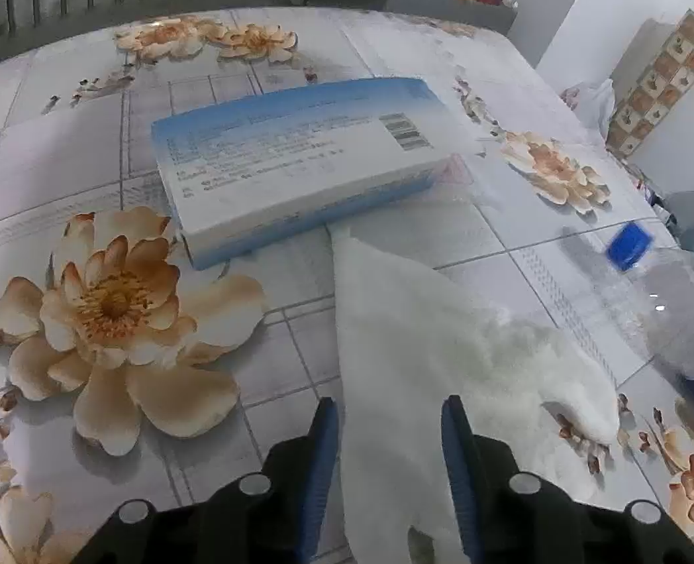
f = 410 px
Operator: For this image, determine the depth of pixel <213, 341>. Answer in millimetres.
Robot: 153 mm, roughly.
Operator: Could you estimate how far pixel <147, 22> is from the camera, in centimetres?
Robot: Estimated at 29.5 cm.
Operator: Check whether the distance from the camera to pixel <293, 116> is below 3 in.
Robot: No
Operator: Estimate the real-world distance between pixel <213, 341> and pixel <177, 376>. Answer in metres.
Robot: 0.020 m or so.
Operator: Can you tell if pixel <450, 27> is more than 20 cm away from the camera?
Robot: Yes
